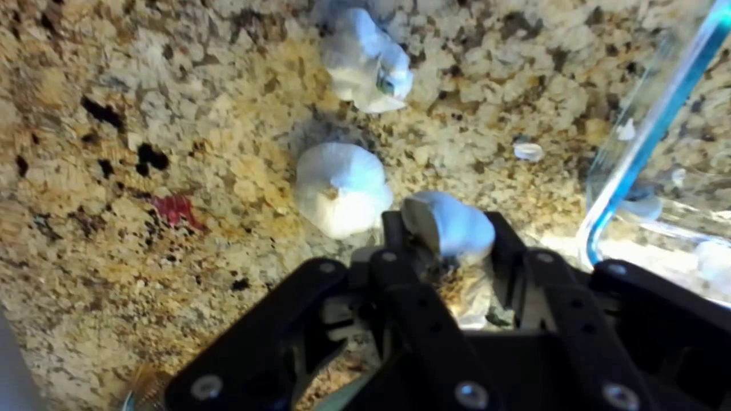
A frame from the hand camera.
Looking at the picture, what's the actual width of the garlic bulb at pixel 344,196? 2.3 in
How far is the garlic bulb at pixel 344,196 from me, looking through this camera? 9.4 in
